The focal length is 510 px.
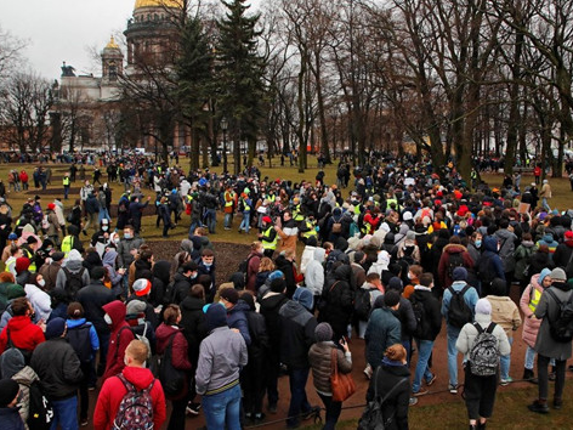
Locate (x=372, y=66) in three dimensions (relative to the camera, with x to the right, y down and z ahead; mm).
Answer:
(4966, -8620, 29693)

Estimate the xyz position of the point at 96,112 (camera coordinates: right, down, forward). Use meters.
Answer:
(-25.70, -13.89, 70.48)

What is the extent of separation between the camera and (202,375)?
5215 millimetres

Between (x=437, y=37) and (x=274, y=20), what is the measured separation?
19.2m

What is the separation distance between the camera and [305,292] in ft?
21.8

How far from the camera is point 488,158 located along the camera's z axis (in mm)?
50457

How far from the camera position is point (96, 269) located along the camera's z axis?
292 inches

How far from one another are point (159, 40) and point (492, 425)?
45293 mm

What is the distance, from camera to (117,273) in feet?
30.7

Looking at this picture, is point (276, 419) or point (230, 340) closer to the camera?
point (230, 340)

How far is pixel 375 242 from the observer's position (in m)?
10.4

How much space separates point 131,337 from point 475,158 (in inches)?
1619

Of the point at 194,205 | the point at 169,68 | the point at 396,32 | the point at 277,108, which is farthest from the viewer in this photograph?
the point at 277,108

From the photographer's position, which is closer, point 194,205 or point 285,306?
point 285,306

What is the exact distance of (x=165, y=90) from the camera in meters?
40.5

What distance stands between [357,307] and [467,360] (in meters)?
1.85

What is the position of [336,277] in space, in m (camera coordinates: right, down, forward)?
(0.75, 0.93, 7.61)

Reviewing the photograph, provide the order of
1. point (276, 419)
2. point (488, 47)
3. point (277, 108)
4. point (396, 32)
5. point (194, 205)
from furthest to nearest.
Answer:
point (277, 108), point (396, 32), point (488, 47), point (194, 205), point (276, 419)

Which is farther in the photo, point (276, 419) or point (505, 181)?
point (505, 181)

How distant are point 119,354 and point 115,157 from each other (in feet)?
154

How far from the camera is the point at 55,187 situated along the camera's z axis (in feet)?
109

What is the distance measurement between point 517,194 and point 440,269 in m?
17.2

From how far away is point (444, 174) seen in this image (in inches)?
1101
